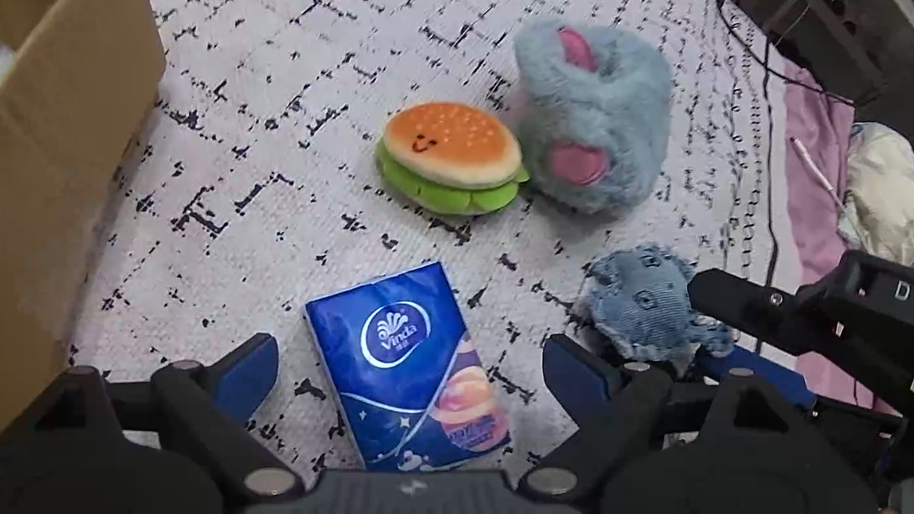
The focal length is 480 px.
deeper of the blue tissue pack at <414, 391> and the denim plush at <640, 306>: the denim plush
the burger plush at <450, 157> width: 5.9 cm
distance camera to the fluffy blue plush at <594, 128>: 16.8 cm
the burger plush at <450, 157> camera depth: 17.7 cm
